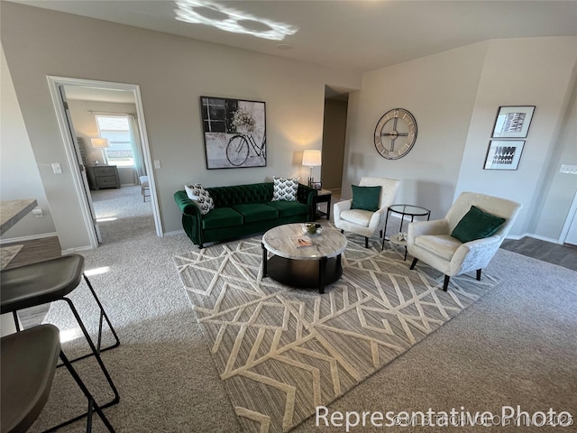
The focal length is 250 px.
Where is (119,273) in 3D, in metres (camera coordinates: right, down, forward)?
(-2.00, 0.68, 2.92)

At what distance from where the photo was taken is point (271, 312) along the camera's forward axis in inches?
91.0

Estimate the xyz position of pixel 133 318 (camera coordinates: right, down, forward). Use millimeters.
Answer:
(-1383, 915, 2207)

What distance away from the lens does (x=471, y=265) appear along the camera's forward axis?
2.57 metres

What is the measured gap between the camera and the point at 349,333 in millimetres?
2084

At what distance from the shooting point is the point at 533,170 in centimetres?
370

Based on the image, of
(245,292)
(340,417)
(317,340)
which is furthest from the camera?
(245,292)

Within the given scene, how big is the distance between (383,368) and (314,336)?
1.82 feet

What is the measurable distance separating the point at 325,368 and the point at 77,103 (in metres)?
9.42

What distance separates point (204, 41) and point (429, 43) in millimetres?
3337

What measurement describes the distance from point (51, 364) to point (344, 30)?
4.07 meters

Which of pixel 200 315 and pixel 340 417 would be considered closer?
pixel 340 417

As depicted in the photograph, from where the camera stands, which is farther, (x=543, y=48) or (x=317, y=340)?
(x=543, y=48)

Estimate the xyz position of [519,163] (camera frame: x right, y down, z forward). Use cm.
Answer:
(350, -80, 373)

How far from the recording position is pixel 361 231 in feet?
11.7

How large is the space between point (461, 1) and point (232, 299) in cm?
380

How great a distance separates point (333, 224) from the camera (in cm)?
461

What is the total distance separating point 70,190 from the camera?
10.9 feet

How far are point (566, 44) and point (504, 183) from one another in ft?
6.08

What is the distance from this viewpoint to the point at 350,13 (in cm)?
279

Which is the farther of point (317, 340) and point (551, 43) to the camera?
point (551, 43)

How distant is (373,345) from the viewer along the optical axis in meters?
1.96

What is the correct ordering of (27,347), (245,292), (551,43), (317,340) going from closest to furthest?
1. (27,347)
2. (317,340)
3. (245,292)
4. (551,43)
